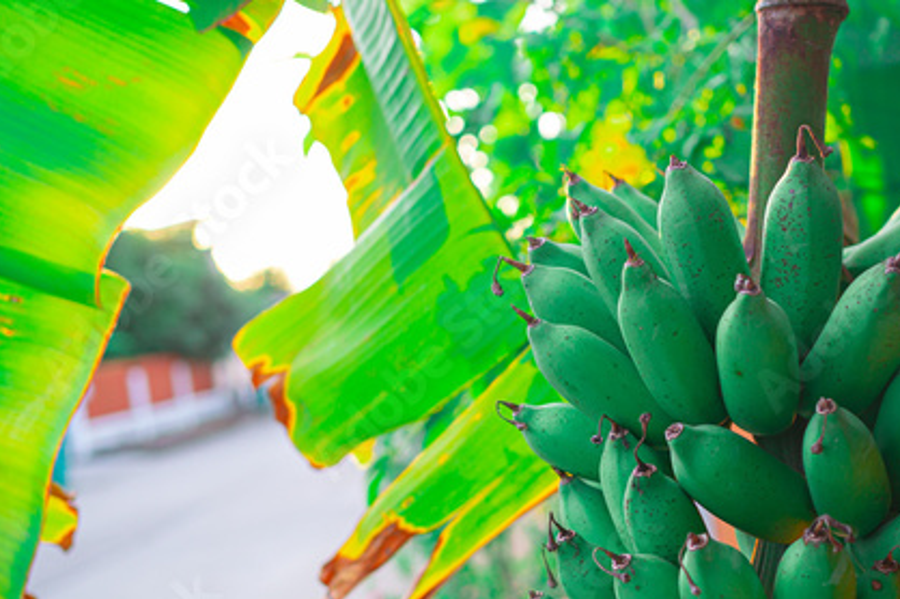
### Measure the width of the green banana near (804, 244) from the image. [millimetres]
36 mm

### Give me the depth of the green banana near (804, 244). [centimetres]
64.0 cm

